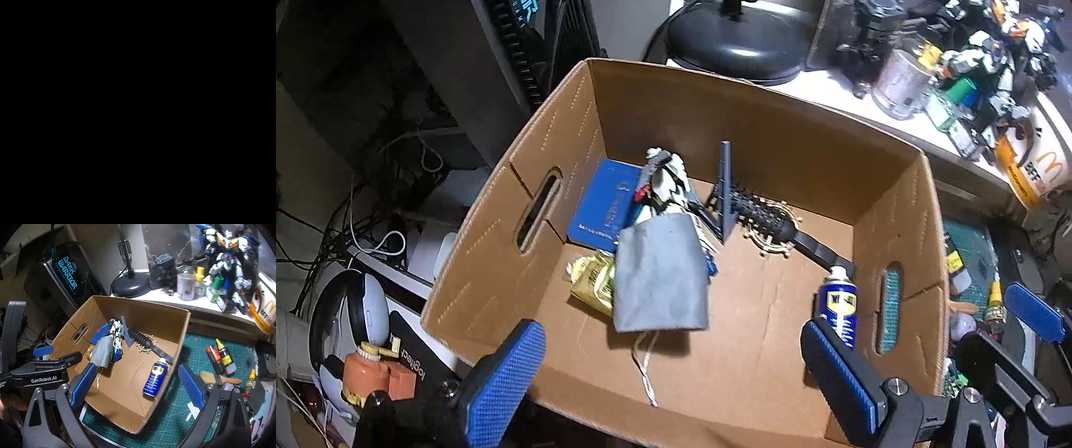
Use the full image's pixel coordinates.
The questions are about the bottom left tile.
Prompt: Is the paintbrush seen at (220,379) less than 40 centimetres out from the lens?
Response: Yes.

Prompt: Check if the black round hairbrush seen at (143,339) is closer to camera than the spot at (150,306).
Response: No.

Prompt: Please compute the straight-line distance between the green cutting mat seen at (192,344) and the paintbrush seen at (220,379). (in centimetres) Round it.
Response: About 16 centimetres.

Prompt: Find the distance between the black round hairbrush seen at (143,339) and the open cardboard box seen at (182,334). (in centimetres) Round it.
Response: About 18 centimetres.

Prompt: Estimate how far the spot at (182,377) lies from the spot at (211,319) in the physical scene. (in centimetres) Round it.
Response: About 34 centimetres.

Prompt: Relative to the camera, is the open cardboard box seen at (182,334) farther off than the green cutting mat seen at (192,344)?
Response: No.

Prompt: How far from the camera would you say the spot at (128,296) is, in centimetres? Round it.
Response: About 31 centimetres.

